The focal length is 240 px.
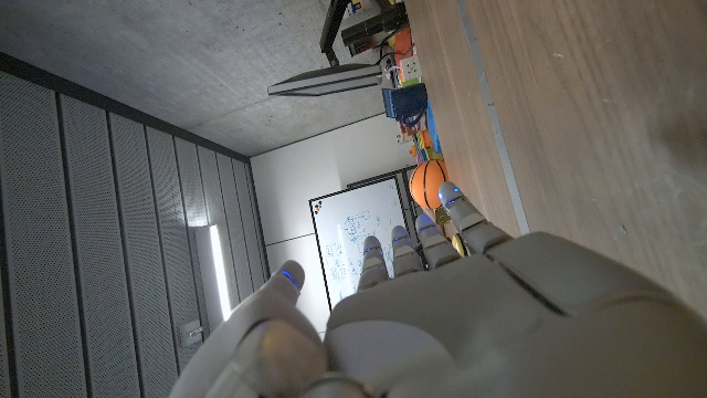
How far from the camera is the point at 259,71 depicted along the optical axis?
4.784 ft

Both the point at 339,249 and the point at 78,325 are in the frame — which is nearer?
the point at 78,325

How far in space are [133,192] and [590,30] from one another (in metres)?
1.89

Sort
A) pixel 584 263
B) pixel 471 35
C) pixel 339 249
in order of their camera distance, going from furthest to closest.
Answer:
pixel 339 249 > pixel 471 35 > pixel 584 263

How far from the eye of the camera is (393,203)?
6.554 ft

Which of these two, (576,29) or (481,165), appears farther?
(481,165)

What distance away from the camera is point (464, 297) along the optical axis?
0.06 meters

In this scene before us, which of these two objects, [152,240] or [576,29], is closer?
[576,29]

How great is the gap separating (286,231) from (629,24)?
8.181 feet

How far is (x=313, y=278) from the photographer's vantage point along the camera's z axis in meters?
2.36

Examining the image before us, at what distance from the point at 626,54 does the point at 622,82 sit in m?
0.01

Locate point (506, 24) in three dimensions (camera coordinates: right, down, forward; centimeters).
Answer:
(11.9, -13.4, 19.2)

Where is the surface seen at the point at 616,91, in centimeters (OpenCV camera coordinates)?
(12.5, -5.3, 11.7)

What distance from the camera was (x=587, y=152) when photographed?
0.14m

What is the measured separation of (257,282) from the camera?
2.27 metres

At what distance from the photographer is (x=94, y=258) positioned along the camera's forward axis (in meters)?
1.17

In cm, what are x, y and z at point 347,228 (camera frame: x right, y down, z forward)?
(-6.1, 13.1, 206.4)

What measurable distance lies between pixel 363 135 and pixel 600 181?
2348mm

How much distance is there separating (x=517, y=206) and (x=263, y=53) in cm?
150.1

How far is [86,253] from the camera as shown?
3.741 ft

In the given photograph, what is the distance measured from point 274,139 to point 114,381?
73.76 inches

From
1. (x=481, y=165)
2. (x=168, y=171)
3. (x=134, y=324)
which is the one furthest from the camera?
(x=168, y=171)

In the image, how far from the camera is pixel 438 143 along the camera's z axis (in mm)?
639
